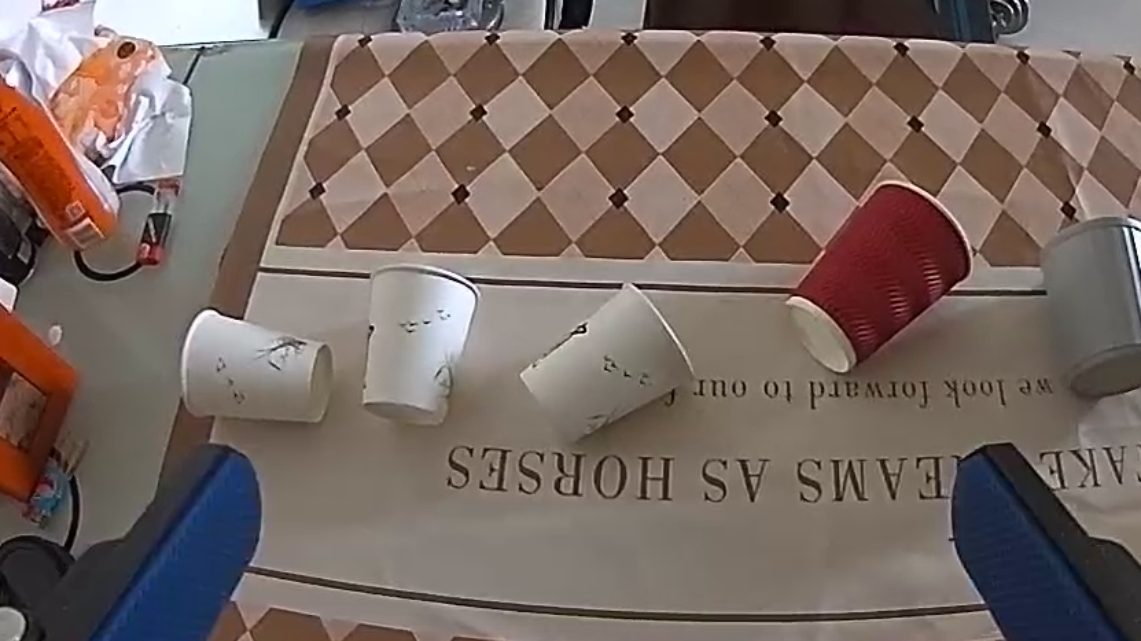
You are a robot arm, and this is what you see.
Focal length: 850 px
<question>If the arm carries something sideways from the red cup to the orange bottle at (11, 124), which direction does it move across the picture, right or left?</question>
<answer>left</answer>
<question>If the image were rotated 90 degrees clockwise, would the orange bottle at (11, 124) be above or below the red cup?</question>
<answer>above</answer>
